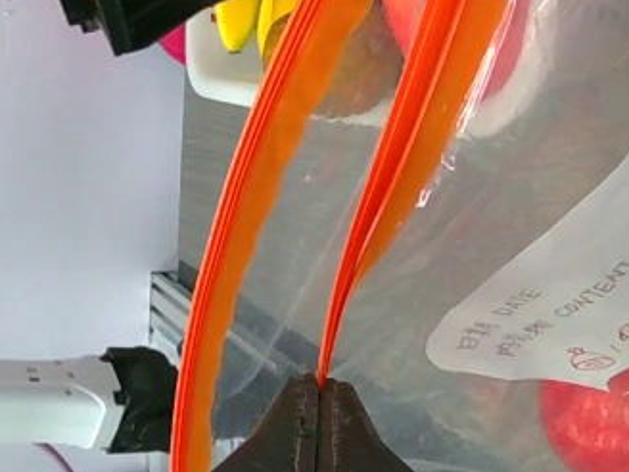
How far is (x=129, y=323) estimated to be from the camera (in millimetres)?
962

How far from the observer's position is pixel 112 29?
15.82 inches

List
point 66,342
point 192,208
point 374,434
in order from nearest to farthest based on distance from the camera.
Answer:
point 374,434 < point 192,208 < point 66,342

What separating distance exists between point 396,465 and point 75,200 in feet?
2.784

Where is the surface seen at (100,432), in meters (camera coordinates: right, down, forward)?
(-0.169, 0.155, 0.586)

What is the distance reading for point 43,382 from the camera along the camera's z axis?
56.4cm

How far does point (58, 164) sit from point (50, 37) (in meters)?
0.137

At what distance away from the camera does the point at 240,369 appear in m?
0.707

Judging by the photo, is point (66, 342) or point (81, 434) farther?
point (66, 342)

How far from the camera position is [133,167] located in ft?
2.991

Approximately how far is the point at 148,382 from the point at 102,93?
39.6 centimetres

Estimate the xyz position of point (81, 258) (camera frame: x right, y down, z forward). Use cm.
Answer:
(-27.9, 2.7, 90.9)

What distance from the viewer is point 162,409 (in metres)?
0.605

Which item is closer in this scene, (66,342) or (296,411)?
(296,411)

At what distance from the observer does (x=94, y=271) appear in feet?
3.022

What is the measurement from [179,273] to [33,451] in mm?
284

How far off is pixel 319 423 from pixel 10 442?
20.14 inches

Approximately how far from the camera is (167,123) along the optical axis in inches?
36.12

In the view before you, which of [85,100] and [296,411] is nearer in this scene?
[296,411]

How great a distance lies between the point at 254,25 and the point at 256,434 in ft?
1.452

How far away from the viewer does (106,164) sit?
0.896 m

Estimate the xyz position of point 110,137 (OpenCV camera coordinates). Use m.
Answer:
(-0.236, -0.113, 0.890)

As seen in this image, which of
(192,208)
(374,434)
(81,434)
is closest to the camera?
(374,434)
